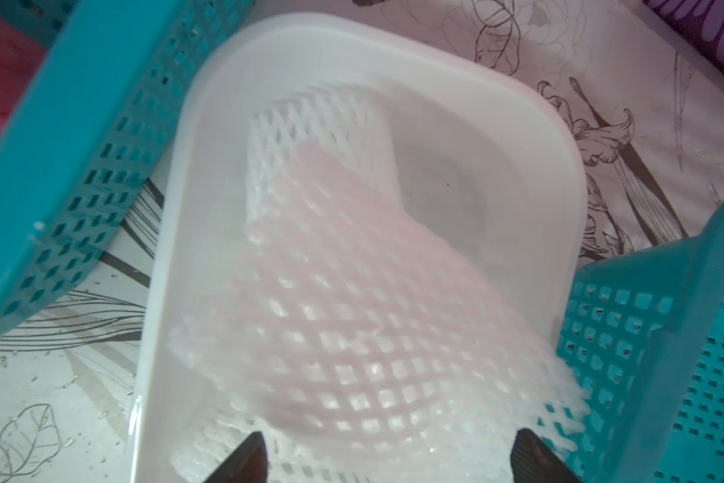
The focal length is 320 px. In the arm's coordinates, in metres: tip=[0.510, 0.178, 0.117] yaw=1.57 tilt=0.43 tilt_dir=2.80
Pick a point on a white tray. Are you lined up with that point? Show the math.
White tray: at (435, 59)
Spot straight below the gripper: (385, 422)
Error right in the image ≈ 0.020 m
Error up in the image ≈ 0.124 m
Image right, in the arm's axes = (cos(yaw), sin(yaw)) = (cos(1.57), sin(1.57)) = (0.001, 1.000)
Image up, in the arm's axes = (-sin(yaw), cos(yaw)) = (-1.000, 0.001)
Move = error right × image right + error up × image up = 0.020 × (0.001, 1.000) + 0.124 × (-1.000, 0.001) = (-0.124, 0.020) m
Goal = tip + move = (0.510, 0.178) + (-0.124, 0.020) = (0.386, 0.198) m
Distance to move = √((-0.124)² + 0.020²) = 0.126 m
Lined up (within 0.02 m)? 0.126 ≥ 0.02, so no
